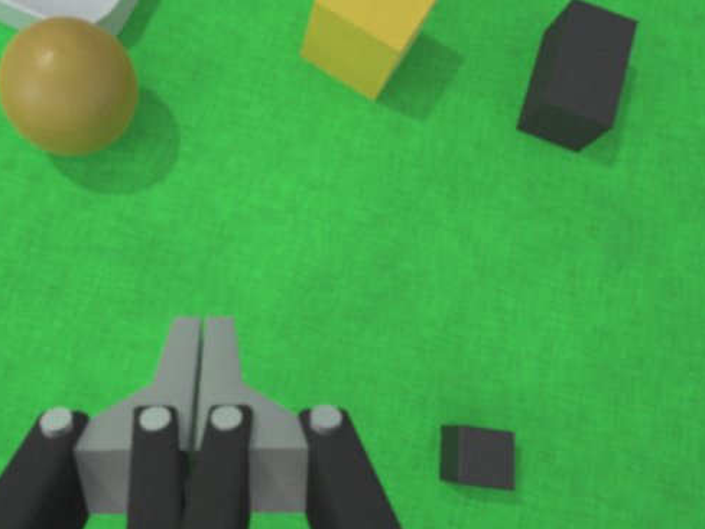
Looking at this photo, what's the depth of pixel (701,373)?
Around 36.9 centimeters.
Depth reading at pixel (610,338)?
I'd say 36.2 centimeters.
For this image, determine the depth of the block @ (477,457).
30.4 centimeters.
